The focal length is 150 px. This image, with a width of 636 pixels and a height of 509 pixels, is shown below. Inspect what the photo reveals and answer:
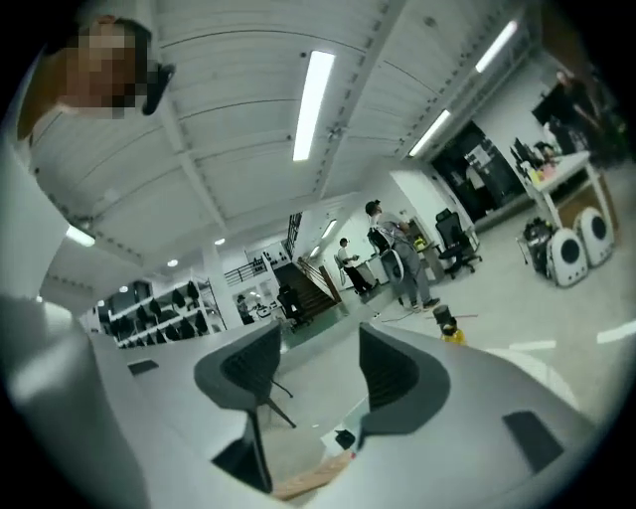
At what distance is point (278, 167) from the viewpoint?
2097 mm

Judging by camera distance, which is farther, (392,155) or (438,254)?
(392,155)

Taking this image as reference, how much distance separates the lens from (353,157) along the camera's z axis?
2.605 meters

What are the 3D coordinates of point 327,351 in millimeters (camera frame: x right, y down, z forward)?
(152, 1615, 2135)

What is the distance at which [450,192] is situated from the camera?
3.418 meters

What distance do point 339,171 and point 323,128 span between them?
1.149 m

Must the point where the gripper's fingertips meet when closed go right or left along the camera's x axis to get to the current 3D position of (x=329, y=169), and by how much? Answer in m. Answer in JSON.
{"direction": "right", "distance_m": 0.208}

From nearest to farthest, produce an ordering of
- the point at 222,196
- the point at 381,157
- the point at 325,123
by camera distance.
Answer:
1. the point at 325,123
2. the point at 222,196
3. the point at 381,157

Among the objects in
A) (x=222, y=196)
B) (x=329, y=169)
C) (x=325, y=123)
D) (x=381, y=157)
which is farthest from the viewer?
(x=381, y=157)

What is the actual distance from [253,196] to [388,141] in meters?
2.843

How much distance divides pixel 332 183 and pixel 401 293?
2.867m

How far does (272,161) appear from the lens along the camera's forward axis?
1930mm

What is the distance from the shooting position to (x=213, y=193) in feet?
6.112

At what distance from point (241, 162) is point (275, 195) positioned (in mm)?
1004

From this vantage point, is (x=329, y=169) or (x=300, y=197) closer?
(x=329, y=169)

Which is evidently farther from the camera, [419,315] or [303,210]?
[303,210]

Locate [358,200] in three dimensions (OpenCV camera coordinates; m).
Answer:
(1.054, -1.314, 3.744)

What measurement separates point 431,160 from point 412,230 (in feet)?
9.666

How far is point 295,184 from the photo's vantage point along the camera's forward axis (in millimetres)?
2656

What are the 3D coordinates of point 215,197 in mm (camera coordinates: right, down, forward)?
(-1554, -805, 1944)

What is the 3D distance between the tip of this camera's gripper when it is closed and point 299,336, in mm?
3133

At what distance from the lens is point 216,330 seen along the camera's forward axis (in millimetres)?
1689

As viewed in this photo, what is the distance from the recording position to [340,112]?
5.193ft

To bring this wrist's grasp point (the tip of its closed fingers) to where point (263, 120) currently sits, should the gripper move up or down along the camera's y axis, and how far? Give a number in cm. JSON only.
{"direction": "up", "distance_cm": 150.5}

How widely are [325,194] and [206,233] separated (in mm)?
2543

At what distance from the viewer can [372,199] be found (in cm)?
336.3

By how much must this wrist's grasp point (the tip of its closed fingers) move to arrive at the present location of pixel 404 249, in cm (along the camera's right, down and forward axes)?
(115.4, -7.3, 171.1)
